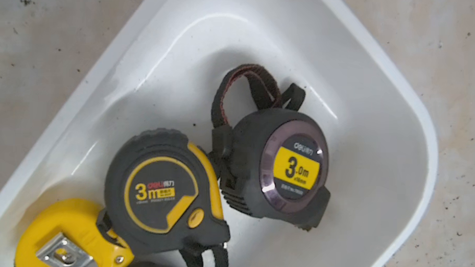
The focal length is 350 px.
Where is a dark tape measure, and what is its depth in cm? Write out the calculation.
Pixel: (271, 156)
Edges: (270, 74), (270, 217)
Span in pixels = 217 − 74 = 143 px
True span ≈ 7.7 cm
Distance from the camera = focal length × true span ÷ span in pixels = 350 × 7.7 ÷ 143 = 18.8 cm
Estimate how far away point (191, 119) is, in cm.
20.9
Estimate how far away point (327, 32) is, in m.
0.161
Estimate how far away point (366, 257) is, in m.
0.181
